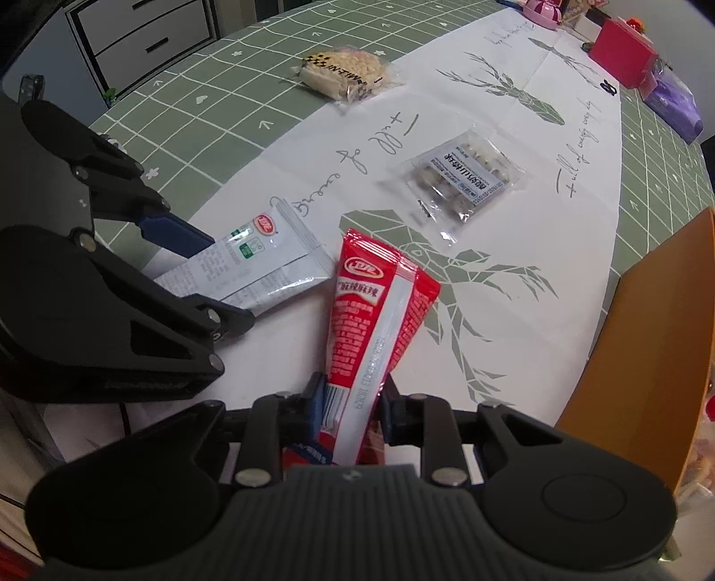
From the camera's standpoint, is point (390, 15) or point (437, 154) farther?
point (390, 15)

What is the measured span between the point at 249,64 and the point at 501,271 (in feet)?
1.11

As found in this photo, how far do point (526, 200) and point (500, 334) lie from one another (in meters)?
0.12

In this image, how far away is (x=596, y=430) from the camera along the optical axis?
130 millimetres

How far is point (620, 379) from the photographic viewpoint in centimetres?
13.9

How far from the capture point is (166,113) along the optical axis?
0.863 feet

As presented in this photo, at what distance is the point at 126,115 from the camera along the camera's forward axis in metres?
0.27

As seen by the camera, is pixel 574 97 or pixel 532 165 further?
pixel 574 97

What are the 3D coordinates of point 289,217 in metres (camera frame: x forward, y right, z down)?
(0.191, -0.036, -0.049)

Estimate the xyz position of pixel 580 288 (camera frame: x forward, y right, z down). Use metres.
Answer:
(0.213, 0.174, -0.010)

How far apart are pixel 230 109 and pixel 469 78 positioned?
26.0cm

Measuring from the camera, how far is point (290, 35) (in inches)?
12.85

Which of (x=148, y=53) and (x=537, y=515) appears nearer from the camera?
(x=537, y=515)

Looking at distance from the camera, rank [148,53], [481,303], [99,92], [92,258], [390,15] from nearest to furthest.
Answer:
[92,258], [481,303], [390,15], [99,92], [148,53]

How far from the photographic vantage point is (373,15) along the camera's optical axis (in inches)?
14.35

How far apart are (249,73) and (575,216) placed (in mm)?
353

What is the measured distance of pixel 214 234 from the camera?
21.1cm

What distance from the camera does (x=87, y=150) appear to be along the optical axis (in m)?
0.10

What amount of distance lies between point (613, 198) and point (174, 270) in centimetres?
38.8

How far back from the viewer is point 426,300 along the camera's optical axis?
15.5cm

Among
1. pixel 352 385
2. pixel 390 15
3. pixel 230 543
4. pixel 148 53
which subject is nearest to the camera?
pixel 230 543

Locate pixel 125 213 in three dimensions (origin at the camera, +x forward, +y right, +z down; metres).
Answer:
(0.126, -0.105, -0.041)

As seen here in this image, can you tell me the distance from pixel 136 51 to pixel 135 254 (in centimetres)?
175.5
